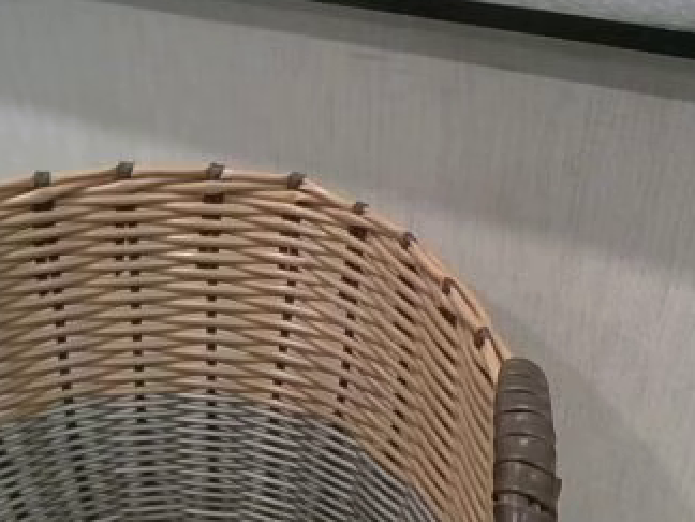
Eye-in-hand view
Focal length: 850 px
1. How far off is the spot at pixel (172, 462) from whoever took this picture? (Unit: millimeters) A rough figure will do.
473
2. Is the separation between the spot at pixel (99, 469) and the camera under 1000 mm?
Yep.
3. 1000 mm: is the spot at pixel (153, 93) farther than that from the camera?
Nope.
